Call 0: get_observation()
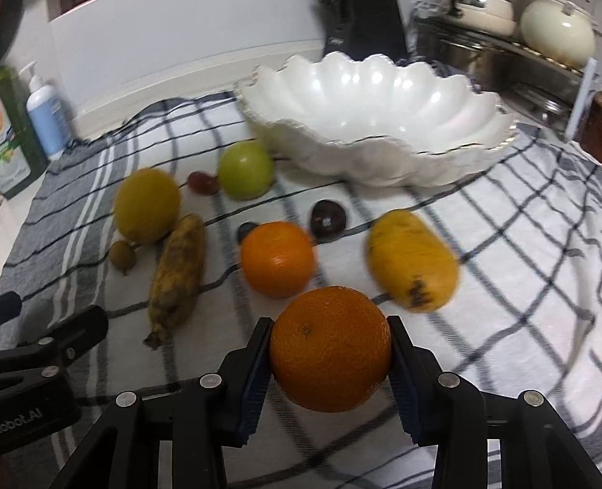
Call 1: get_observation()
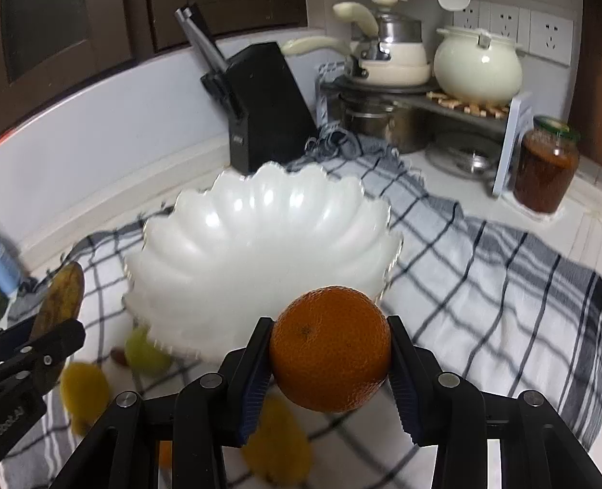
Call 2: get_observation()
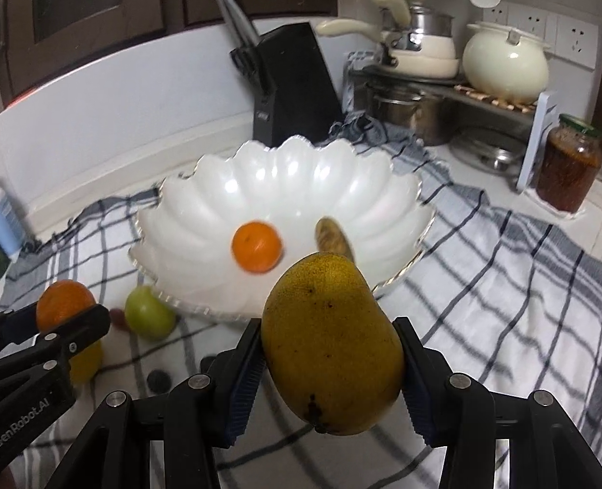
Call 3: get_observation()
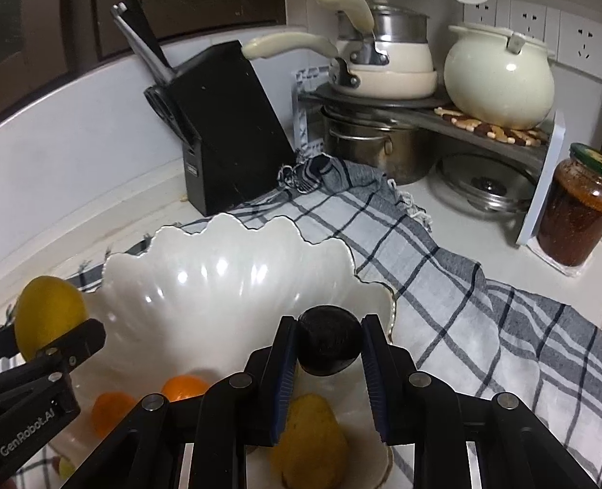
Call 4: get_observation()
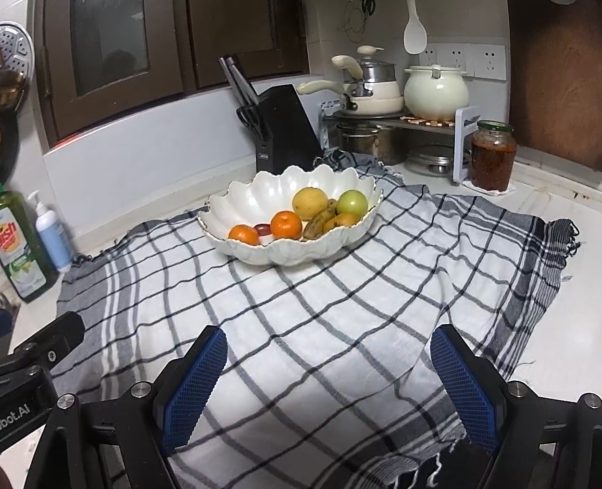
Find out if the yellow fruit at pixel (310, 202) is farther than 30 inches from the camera nope
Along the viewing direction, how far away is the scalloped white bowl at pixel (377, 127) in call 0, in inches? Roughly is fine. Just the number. 13
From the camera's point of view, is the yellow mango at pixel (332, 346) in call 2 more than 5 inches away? nope
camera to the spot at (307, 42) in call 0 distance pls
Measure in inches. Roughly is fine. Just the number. 20
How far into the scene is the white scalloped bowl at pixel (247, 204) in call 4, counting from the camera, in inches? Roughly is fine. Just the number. 21
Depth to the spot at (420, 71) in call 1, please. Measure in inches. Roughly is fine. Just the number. 17
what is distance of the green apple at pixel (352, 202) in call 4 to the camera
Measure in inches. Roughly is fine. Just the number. 17
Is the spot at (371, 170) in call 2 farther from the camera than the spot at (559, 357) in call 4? yep
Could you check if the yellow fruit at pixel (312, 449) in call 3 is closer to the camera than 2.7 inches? nope
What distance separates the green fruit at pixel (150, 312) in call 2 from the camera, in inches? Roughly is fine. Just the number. 9
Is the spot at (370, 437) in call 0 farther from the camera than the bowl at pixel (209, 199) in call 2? nope
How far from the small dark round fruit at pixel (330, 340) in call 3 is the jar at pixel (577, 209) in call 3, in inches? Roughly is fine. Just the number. 13
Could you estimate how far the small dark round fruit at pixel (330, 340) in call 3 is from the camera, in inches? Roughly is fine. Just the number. 4
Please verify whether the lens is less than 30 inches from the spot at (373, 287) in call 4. yep
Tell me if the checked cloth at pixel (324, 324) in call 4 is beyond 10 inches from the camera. yep
